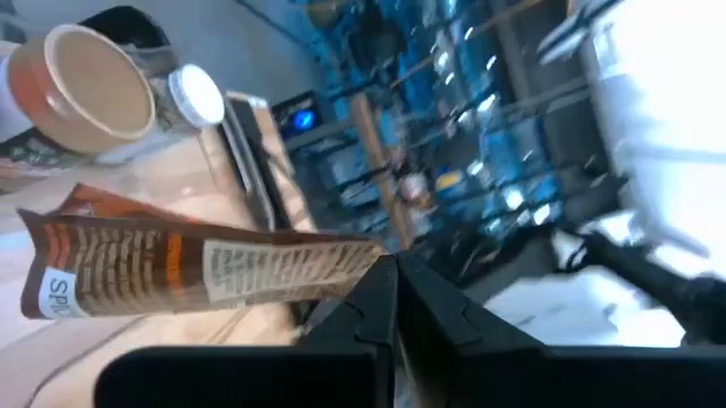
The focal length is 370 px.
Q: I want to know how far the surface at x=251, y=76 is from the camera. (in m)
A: It's roughly 2.675m from the lens.
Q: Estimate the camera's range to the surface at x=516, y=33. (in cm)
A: Roughly 379.9cm from the viewpoint.
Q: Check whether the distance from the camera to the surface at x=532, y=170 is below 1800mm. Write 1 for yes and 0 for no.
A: 0
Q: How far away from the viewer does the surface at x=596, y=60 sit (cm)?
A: Somewhere near 362.0cm.
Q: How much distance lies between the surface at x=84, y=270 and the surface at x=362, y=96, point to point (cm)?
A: ~167.3cm
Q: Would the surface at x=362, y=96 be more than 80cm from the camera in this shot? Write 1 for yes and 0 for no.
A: 1
